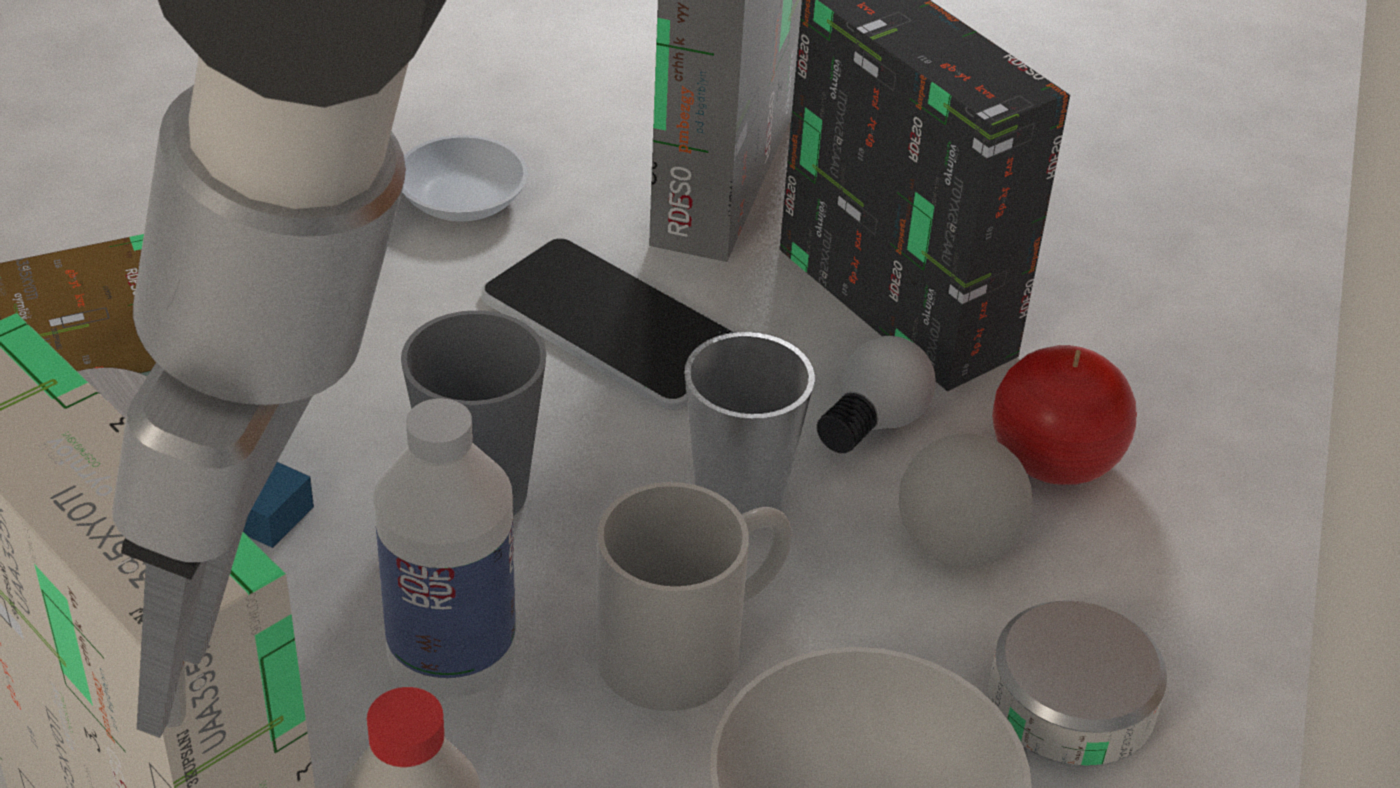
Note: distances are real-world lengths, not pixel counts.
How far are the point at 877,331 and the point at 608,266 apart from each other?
0.173m

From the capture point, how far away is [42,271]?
1230 mm

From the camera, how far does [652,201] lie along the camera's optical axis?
1.267 meters

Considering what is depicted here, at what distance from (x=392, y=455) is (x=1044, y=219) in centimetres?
39.4

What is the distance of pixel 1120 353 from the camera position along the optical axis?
1233mm

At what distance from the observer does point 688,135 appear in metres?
1.227

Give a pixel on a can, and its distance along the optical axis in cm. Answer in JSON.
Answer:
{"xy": [1078, 682], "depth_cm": 98.9}

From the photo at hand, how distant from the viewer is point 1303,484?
3.783 ft

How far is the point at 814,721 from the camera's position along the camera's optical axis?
985 millimetres

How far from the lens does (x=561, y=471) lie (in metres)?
1.134

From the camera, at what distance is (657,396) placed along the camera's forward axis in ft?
3.850

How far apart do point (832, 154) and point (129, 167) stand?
472 millimetres

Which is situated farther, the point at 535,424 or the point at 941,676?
the point at 535,424

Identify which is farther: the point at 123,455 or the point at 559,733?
the point at 559,733

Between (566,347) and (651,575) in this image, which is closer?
(651,575)

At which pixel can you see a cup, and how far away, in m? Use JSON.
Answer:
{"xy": [740, 441], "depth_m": 1.050}

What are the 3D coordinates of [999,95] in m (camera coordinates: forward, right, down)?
(1.094, 0.162, -0.162)

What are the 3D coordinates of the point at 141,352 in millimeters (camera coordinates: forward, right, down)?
(1179, -326, -24)

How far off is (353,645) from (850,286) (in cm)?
39.3
